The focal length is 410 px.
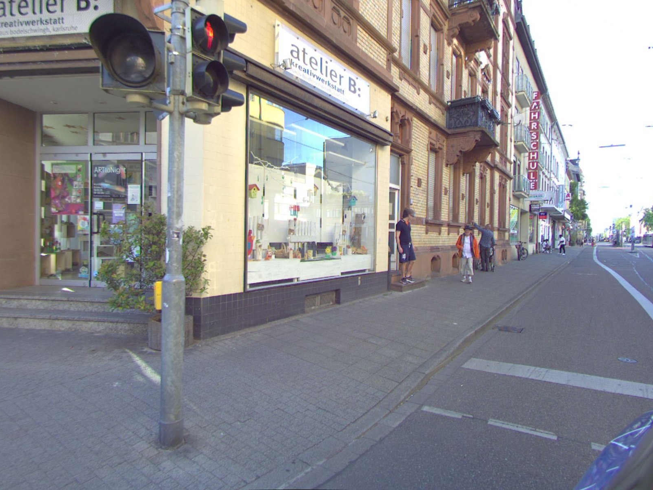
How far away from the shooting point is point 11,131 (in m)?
5.88

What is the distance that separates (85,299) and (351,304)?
4.38 metres

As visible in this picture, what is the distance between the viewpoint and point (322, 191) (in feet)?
27.4

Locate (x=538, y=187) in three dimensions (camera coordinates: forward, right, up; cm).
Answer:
(3433, 1724, 451)

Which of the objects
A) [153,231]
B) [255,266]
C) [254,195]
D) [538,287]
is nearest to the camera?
[153,231]

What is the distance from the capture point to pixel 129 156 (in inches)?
245

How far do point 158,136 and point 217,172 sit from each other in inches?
31.9

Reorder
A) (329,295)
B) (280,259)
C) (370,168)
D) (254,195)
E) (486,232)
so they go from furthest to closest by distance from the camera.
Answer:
1. (486,232)
2. (370,168)
3. (329,295)
4. (254,195)
5. (280,259)

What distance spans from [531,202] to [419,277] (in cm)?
2379

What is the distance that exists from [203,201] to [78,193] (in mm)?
3003

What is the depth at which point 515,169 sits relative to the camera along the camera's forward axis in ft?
82.5

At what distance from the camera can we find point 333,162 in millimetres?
9686

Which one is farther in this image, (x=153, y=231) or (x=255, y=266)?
(x=255, y=266)

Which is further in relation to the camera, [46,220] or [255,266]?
[46,220]

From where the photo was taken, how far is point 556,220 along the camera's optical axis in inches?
1902

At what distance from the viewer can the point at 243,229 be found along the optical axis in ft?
20.3

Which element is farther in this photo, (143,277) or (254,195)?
(254,195)

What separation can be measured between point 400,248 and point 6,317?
24.7 feet

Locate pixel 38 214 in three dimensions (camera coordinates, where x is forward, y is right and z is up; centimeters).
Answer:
(709, -529, 53)

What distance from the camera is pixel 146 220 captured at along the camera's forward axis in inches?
164

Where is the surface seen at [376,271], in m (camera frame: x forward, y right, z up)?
(8.93, 1.07, -0.55)

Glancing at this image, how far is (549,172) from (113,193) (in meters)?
42.2

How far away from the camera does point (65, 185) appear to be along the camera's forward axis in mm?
6323
